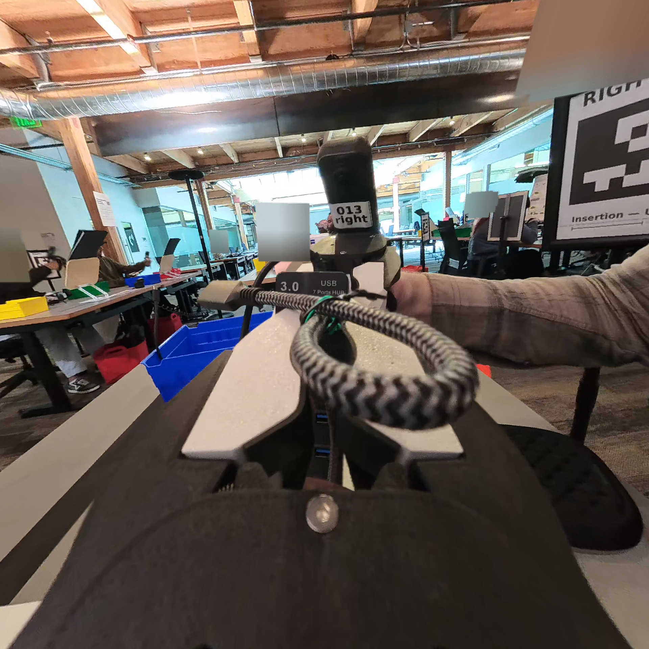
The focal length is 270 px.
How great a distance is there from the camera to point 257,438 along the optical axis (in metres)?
0.065

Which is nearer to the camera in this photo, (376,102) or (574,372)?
(574,372)

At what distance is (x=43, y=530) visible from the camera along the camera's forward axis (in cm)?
29.3

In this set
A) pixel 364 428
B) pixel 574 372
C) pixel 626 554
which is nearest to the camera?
pixel 364 428

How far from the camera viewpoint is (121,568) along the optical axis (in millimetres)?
43

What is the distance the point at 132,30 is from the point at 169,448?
4.565m

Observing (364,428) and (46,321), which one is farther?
(46,321)

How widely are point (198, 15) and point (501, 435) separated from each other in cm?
470.7

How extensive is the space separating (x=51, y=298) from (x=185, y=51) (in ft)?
10.502

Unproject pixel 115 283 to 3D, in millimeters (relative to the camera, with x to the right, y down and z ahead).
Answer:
(-2271, -450, 2957)

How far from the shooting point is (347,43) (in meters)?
3.348

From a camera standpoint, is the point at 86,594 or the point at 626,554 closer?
the point at 86,594

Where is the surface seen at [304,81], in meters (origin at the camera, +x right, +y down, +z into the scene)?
(-0.229, -2.820, 3.157)

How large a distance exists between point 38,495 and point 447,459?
1.674 feet

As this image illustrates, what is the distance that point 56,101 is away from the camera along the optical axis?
2.982m

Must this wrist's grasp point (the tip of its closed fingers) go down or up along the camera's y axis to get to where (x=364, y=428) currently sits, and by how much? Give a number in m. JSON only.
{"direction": "down", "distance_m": 0.036}

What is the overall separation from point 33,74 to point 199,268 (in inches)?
102.43

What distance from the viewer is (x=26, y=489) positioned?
35.2 centimetres

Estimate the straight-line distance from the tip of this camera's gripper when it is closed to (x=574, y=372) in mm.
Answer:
2251

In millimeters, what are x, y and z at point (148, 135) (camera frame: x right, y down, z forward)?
(-2401, -2586, 3723)

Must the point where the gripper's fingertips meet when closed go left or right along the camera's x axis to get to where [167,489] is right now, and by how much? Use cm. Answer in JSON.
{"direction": "left", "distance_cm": 3.3}

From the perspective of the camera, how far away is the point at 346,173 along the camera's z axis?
0.229 metres

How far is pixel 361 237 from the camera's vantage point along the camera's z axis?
0.272 m

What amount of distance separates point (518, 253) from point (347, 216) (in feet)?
9.381

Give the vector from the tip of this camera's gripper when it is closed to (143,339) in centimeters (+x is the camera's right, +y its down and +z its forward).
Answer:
(-168.8, 15.1, 240.0)

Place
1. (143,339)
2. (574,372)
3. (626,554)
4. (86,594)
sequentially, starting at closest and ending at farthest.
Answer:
(86,594) → (626,554) → (574,372) → (143,339)

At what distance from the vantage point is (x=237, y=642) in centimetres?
3.6
